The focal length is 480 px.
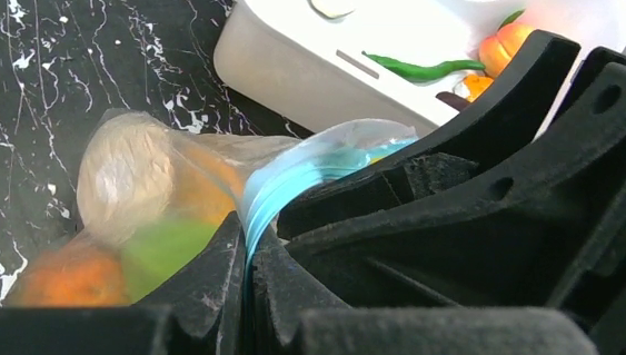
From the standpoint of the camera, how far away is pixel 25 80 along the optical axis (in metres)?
0.36

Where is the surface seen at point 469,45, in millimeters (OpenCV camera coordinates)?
(201, -173, 647)

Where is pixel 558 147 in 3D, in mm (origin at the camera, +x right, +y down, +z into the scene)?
(62, -8, 129)

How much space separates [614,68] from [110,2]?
16.14 inches

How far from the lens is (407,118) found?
1.276 ft

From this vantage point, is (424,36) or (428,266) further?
(424,36)

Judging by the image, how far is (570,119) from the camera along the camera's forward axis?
0.13 m

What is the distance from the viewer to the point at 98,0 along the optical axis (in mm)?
410

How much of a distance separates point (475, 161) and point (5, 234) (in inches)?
12.43

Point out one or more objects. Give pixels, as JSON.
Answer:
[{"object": "zipper", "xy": [281, 191]}]

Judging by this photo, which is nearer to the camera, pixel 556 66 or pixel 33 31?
pixel 556 66

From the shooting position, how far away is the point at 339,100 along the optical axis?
405 millimetres

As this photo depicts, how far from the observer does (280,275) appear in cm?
9.7

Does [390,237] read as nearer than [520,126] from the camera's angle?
Yes

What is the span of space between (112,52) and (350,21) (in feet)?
0.91

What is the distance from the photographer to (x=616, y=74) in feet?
0.41

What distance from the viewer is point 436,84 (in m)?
0.59
